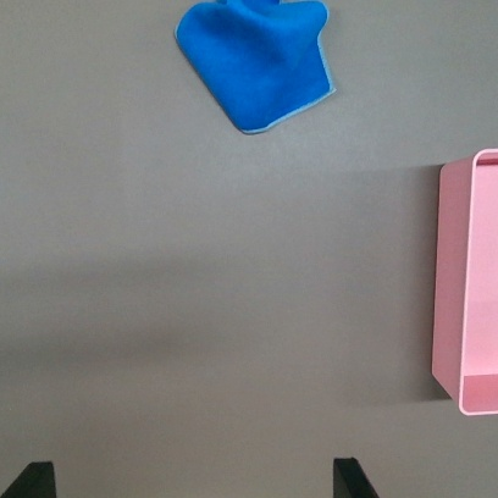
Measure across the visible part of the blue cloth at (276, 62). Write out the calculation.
Real size ≈ 15.9 cm
Edge pixels: (197, 69), (323, 59)
Size in pixels = √((323 − 197)² + (69 − 59)²) = 126 px
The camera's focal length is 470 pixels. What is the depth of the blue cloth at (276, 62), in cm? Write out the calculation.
Depth = focal length × real size ÷ size in pixels = 470 × 15.9 ÷ 126 = 59.3 cm
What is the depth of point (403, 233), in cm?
64.1
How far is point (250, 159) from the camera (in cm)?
61.9
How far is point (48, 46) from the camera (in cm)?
58.7
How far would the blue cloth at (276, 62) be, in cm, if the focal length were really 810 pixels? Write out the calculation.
Depth = focal length × real size ÷ size in pixels = 810 × 15.9 ÷ 126 = 102.2 cm
